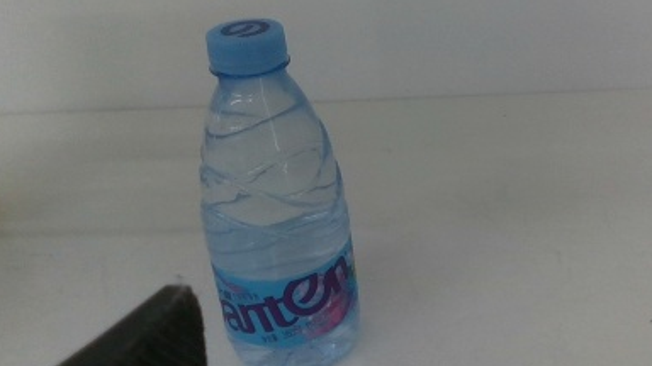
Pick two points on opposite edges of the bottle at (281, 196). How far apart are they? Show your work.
True span ≈ 6.2 cm
Edge pixels: (202, 211), (342, 185)
Span in pixels = sqrt((342 - 202)^2 + (211 - 185)^2) = 142 px
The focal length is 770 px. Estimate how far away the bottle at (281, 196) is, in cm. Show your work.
Depth = focal length * true span / span in pixels = 770 * 6.2 / 142 = 33.6 cm
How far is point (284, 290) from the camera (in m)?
0.338
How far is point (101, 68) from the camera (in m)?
0.657
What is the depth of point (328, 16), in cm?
62.2
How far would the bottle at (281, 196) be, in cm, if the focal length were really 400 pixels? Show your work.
Depth = focal length * true span / span in pixels = 400 * 6.2 / 142 = 17.5 cm
